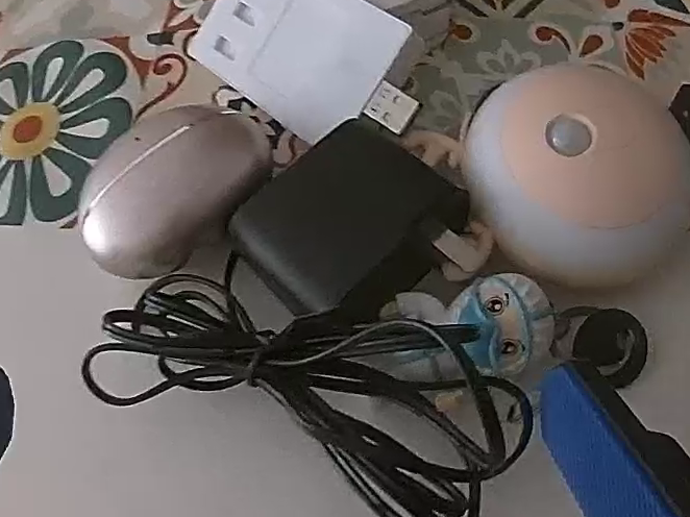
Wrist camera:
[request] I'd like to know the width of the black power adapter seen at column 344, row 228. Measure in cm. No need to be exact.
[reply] I'd estimate 5 cm.
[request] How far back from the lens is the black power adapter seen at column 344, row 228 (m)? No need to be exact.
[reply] 0.16 m or so.
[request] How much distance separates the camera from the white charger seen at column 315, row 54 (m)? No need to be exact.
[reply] Looks like 0.20 m.
